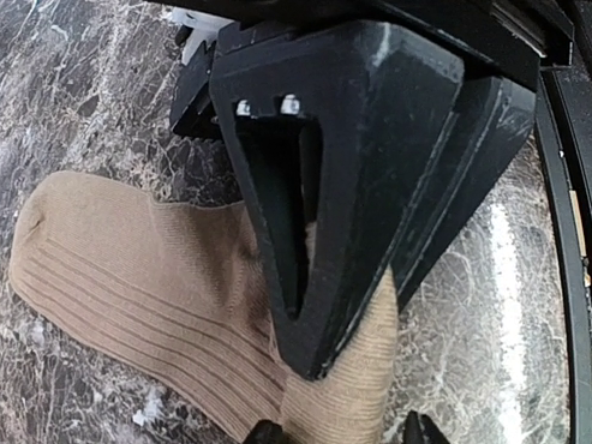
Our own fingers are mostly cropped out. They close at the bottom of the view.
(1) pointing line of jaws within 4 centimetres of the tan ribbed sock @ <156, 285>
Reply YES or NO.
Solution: NO
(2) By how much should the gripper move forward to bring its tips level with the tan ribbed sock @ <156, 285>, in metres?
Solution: around 0.086 metres
